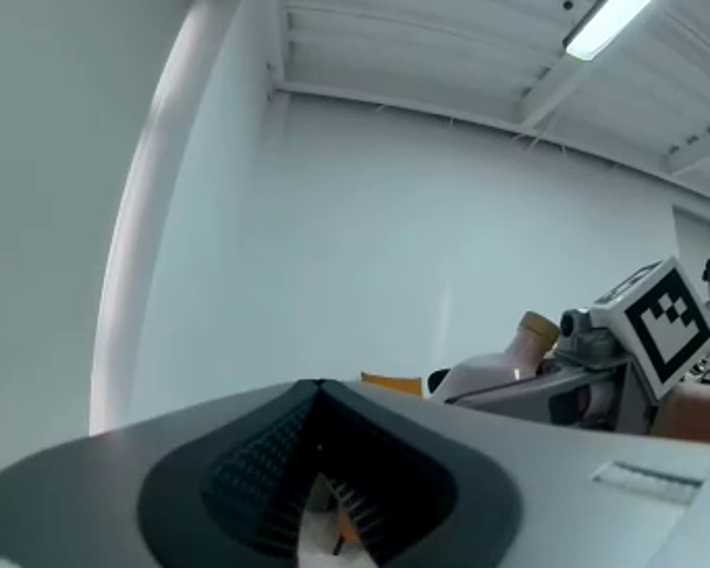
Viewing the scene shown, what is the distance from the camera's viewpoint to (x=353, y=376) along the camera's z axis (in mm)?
2015

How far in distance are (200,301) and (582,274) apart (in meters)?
2.77

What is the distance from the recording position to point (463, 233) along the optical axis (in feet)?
7.26

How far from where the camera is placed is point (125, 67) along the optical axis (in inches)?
26.63

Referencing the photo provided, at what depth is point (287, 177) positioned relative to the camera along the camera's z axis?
2038 millimetres

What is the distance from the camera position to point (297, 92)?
6.917 ft

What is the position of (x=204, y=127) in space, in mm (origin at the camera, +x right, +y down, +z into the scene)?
(-590, -608, 1036)

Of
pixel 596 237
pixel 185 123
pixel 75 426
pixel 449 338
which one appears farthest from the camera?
pixel 596 237

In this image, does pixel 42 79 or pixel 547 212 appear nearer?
pixel 42 79

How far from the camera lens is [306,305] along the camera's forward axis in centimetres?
199.5

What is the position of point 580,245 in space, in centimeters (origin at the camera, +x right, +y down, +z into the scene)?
(189.5, -25.7, 236.7)

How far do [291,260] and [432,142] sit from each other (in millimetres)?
1414

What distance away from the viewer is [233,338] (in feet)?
6.22

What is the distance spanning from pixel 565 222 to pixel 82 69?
310.1 centimetres

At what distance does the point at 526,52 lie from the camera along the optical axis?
163.8 cm

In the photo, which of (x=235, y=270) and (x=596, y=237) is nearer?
(x=235, y=270)

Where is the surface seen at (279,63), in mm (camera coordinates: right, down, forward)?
(-484, -1467, 1710)

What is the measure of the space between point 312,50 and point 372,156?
90.5 cm

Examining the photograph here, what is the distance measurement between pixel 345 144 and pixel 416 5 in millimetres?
1055

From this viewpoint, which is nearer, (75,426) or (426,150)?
(75,426)

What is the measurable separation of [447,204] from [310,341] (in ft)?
4.47

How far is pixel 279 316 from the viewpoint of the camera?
6.427 ft

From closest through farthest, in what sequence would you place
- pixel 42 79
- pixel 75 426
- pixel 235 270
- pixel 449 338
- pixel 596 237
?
pixel 42 79 < pixel 75 426 < pixel 235 270 < pixel 449 338 < pixel 596 237
